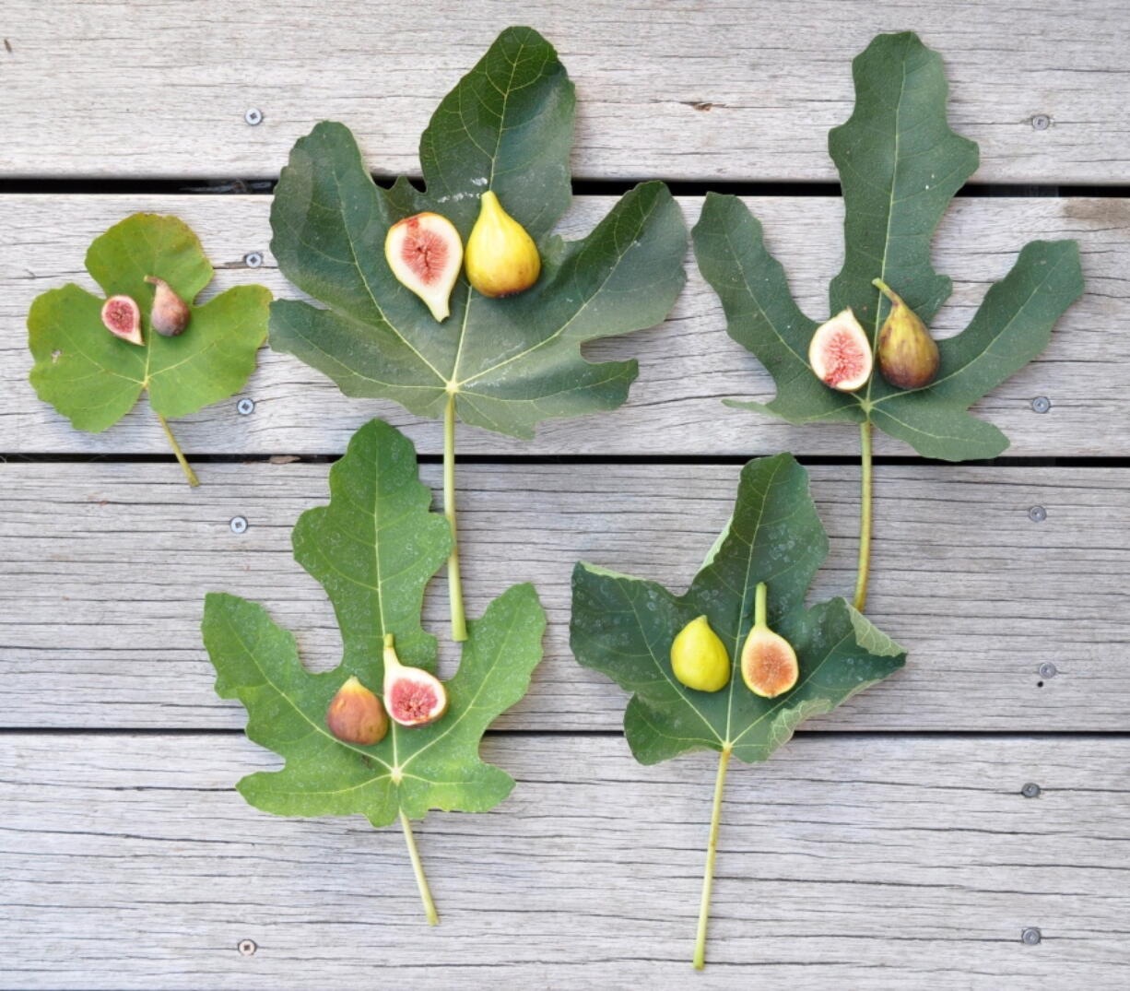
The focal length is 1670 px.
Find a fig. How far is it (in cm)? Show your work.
Pixel: (768, 655)
Endpoints: (759, 582), (774, 697)
Span in pixels = sqrt((774 - 759)^2 + (697 - 582)^2) = 116 px
Actual span: about 5.9 cm
Distance = focal length * actual span / span in pixels = 1670 * 5.9 / 116 = 84.9 cm
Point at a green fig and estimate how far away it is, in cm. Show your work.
Pixel: (905, 345)
Endpoints: (881, 279), (918, 388)
Span in pixels = sqrt((918 - 881)^2 + (388 - 279)^2) = 115 px
Actual span: about 5.8 cm
Distance = focal length * actual span / span in pixels = 1670 * 5.8 / 115 = 84.2 cm
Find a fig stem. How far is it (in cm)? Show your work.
Pixel: (450, 514)
Endpoints: (448, 395), (456, 641)
Span in pixels = sqrt((456 - 448)^2 + (641 - 395)^2) = 246 px
Actual span: about 12.9 cm
Distance = focal length * actual span / span in pixels = 1670 * 12.9 / 246 = 87.6 cm
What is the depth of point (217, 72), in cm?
87.9
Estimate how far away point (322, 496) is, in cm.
88.5
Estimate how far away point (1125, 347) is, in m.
0.879
